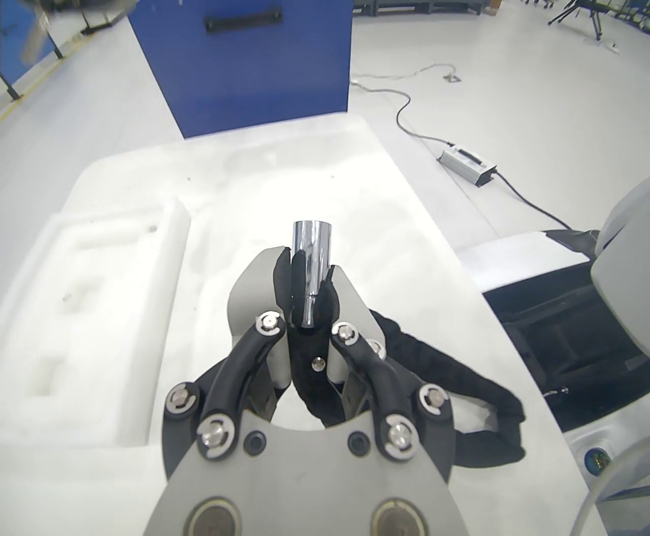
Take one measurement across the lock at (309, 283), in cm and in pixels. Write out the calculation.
Actual size ≈ 4.9 cm
Edge pixels: (307, 327), (312, 220)
Size in pixels = √((312 − 307)² + (327 − 220)²) = 107 px
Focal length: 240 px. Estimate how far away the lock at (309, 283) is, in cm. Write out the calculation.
Depth = focal length × actual size / size in pixels = 240 × 4.9 / 107 = 11.0 cm
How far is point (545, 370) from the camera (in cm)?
50.7
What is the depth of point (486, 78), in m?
1.904
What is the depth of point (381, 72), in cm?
202.4
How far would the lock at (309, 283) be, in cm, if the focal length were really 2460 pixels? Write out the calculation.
Depth = focal length × actual size / size in pixels = 2460 × 4.9 / 107 = 112.7 cm
